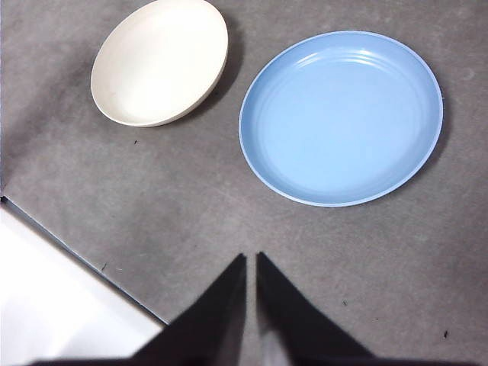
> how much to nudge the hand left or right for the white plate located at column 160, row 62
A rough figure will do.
My estimate is 12 centimeters left.
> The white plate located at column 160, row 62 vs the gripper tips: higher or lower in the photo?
The white plate located at column 160, row 62 is higher in the photo.
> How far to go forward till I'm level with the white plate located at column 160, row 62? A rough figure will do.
Close to 40 centimeters.
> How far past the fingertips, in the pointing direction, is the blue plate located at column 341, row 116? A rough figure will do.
It's 27 centimeters.
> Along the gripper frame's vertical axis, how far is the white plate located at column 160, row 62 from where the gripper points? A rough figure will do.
The gripper should go 5 centimeters up.
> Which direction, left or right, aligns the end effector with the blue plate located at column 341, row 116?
That's right.
